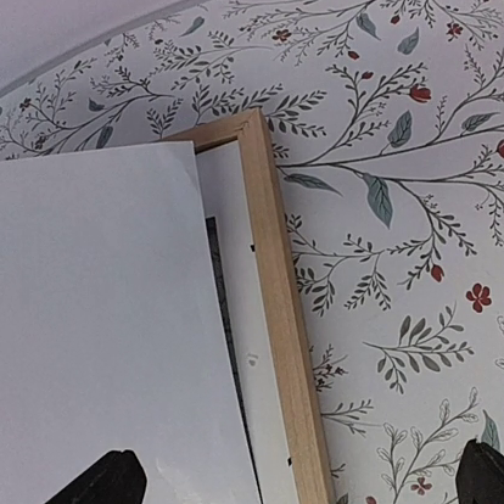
sideways move needed to align with the wood strip located at (247, 128)? In centimetres, please. Just the number. Count right as positive. -3.0
Range to the wood strip located at (247, 128)? In centimetres, please. Just the number. 27.2
